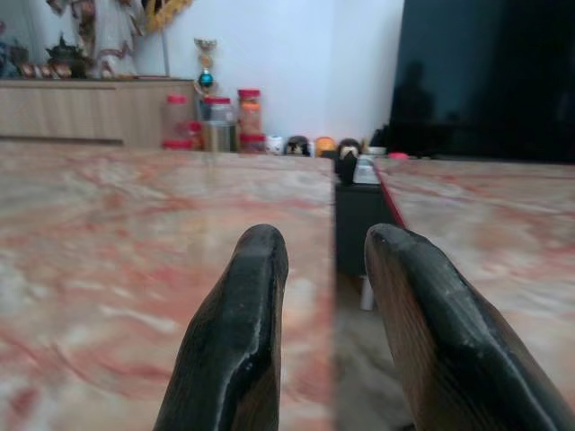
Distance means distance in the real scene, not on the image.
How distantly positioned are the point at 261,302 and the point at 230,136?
1.327 metres

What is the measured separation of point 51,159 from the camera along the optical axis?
83.2 centimetres

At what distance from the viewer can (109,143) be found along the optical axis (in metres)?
1.119

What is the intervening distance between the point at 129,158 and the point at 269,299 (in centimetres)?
87.4

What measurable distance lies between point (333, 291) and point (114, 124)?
100.8 centimetres

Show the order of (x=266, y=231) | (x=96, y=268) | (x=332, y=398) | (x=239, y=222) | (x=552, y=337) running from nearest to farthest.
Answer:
1. (x=266, y=231)
2. (x=332, y=398)
3. (x=552, y=337)
4. (x=96, y=268)
5. (x=239, y=222)

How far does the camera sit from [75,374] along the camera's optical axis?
22.9cm

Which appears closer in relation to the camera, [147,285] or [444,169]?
[147,285]

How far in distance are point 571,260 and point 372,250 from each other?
0.419 m

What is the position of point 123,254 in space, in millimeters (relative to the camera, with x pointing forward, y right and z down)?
(386, -173, 45)

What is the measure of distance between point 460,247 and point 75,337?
39.2cm

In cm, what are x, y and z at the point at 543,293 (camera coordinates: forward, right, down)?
(33.3, 23.7, 7.5)

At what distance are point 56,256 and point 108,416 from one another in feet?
0.788

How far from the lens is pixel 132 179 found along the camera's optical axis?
677mm

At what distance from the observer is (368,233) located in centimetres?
10.2

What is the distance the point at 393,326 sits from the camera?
8.1 cm

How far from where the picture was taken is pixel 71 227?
455 mm

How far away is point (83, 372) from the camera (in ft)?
0.760

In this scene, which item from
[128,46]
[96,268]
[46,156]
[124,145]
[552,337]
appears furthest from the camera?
[128,46]

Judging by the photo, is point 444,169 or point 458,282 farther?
point 444,169

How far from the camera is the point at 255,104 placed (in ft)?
4.761

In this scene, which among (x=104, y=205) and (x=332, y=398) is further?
(x=104, y=205)

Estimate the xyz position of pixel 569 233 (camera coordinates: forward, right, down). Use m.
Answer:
(0.467, 0.366, 0.028)
